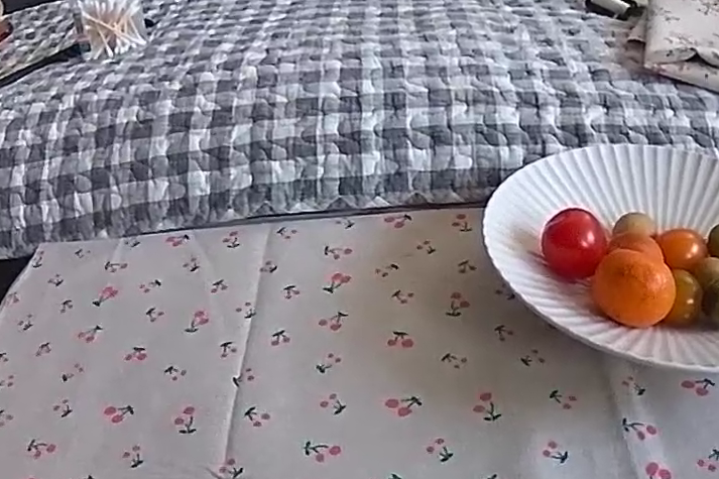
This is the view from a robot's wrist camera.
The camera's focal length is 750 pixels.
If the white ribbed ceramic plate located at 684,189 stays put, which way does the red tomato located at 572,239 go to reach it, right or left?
right
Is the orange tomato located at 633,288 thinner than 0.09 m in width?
yes
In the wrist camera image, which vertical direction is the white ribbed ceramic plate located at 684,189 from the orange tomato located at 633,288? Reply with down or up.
up
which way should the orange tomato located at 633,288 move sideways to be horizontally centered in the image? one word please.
left
